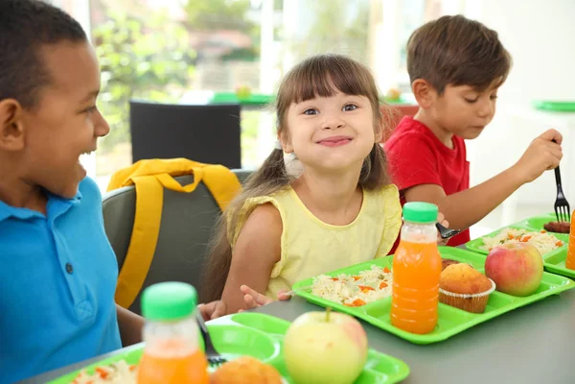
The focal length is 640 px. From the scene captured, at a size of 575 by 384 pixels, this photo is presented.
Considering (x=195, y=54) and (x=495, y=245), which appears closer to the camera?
(x=495, y=245)

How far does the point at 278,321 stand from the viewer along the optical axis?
92 cm

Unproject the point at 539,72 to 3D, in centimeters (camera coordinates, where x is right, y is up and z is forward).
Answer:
(183, 87, 467)

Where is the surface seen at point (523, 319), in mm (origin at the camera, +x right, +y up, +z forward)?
(371, -200, 1007)

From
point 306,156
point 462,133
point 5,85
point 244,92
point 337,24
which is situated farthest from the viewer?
point 337,24

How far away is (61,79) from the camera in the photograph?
0.93m

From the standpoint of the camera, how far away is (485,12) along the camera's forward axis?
182 inches

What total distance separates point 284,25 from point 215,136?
2.51 metres

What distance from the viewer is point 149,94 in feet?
16.8

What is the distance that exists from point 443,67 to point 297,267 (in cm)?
78

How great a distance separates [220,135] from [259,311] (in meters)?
1.68

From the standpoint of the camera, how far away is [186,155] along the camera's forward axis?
263cm

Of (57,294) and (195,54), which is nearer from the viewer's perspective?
(57,294)

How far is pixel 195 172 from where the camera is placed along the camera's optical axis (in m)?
1.54

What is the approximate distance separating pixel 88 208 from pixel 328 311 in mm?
618

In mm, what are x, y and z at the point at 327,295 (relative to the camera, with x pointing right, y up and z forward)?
(66, -171, 1063)

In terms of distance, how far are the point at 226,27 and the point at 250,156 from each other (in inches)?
41.9

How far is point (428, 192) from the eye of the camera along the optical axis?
172cm

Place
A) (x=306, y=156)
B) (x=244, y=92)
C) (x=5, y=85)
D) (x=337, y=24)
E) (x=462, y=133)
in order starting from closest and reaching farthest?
(x=5, y=85)
(x=306, y=156)
(x=462, y=133)
(x=244, y=92)
(x=337, y=24)

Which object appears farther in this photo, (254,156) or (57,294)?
(254,156)

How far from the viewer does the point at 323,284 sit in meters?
1.10

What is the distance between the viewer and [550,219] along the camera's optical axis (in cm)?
159

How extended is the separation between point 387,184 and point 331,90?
1.09ft
